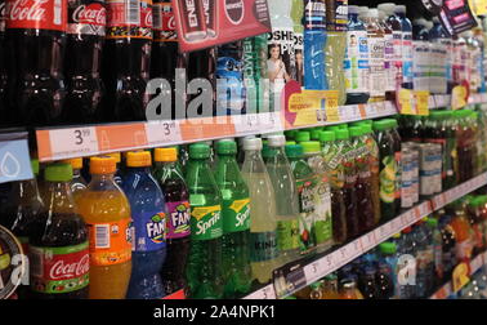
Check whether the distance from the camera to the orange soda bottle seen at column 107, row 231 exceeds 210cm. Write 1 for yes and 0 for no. 0
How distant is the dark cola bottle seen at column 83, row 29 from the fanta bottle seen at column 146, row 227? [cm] 28.2cm
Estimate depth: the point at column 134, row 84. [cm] 112.7cm
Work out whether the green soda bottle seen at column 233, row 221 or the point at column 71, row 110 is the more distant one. the green soda bottle seen at column 233, row 221
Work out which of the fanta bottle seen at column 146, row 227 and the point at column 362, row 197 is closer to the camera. the fanta bottle seen at column 146, row 227
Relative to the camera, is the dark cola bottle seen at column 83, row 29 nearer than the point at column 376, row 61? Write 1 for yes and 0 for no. 1
